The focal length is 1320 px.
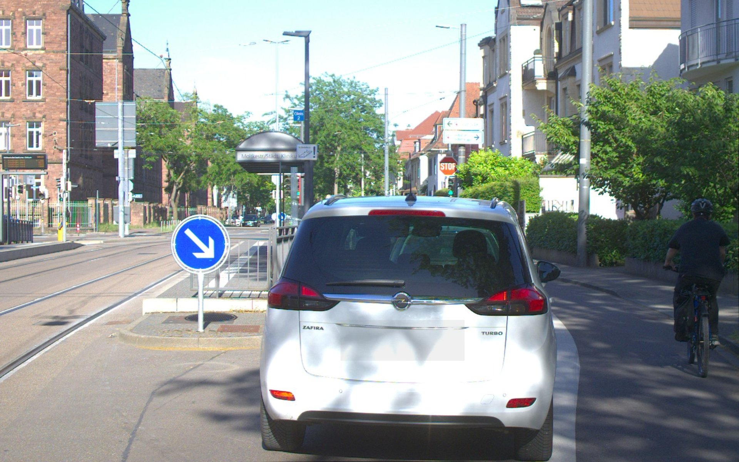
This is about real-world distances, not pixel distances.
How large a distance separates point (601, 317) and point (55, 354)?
353 inches

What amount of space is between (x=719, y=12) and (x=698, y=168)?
12.0m

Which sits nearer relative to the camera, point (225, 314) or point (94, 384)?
point (94, 384)

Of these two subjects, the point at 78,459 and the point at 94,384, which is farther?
the point at 94,384

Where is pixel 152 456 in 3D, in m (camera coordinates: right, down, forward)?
(-1.34, 1.43, 8.23)

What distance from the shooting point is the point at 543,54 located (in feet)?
219

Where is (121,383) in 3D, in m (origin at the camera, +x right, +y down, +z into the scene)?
(-2.17, 1.38, 11.65)

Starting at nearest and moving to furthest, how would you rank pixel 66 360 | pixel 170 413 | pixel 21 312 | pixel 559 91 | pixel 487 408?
pixel 487 408, pixel 170 413, pixel 66 360, pixel 21 312, pixel 559 91

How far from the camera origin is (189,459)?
812 cm

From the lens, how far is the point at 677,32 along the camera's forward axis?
1945 inches

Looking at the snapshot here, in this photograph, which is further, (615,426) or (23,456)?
(615,426)

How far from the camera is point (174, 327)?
15140 mm

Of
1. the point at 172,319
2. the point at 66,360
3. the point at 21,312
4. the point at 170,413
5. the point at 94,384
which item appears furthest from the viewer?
the point at 21,312

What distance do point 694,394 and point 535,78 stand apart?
184ft

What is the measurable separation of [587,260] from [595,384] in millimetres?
24635

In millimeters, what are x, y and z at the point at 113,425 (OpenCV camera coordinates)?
(-1806, 1406, 9392)

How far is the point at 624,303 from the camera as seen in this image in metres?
22.5

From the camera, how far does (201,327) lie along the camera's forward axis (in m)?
15.2

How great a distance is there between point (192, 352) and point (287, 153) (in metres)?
17.6

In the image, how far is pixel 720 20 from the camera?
1507 inches

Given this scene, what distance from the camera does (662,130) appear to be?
29.9 meters

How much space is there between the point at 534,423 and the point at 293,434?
4.91ft

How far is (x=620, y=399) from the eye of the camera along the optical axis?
11314 millimetres
